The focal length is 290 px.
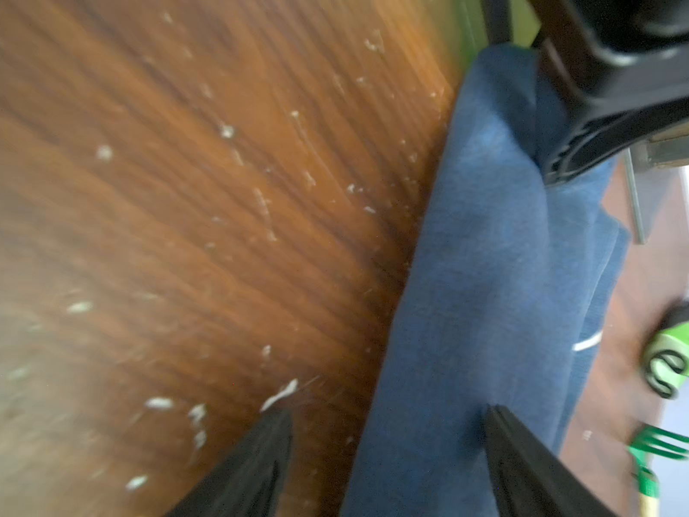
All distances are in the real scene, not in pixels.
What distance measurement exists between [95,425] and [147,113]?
7.8cm

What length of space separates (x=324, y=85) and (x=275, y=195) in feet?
0.141

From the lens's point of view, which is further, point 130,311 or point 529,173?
point 529,173

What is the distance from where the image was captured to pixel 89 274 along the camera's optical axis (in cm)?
8.0

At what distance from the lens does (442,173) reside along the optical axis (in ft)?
0.371

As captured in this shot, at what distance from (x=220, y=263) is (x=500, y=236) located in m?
0.095

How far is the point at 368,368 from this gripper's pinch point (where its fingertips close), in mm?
27

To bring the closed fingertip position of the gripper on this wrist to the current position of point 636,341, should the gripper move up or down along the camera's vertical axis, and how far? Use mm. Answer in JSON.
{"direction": "down", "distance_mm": 41}

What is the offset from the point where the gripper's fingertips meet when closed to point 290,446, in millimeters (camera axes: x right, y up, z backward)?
(-26, -10, -7)

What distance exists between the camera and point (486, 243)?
10.0 centimetres

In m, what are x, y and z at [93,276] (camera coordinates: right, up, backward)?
(-0.065, -0.004, -0.080)

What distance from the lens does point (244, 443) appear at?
0.077 m

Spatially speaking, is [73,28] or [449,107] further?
[449,107]

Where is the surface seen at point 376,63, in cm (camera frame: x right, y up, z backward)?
(1.4, 7.4, -11.8)

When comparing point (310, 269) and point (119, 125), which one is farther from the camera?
point (310, 269)

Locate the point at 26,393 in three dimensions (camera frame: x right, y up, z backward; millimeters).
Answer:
(-75, -30, -75)

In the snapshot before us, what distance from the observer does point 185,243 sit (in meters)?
0.089

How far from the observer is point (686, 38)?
0.050 metres

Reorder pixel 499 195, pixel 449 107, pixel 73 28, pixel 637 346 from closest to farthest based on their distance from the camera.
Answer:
pixel 73 28 → pixel 499 195 → pixel 449 107 → pixel 637 346

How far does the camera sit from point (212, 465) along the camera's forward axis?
9.2 cm

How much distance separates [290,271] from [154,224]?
4.1cm

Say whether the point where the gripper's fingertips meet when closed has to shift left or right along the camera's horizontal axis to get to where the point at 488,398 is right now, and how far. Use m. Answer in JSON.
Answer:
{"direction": "right", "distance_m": 0.039}

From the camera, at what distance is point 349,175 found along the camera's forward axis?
11.3 centimetres

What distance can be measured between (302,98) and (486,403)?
0.114m

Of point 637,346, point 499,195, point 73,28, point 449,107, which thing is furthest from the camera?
point 637,346

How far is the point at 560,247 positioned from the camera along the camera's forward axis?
11.6 centimetres

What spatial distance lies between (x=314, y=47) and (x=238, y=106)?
3.6 centimetres
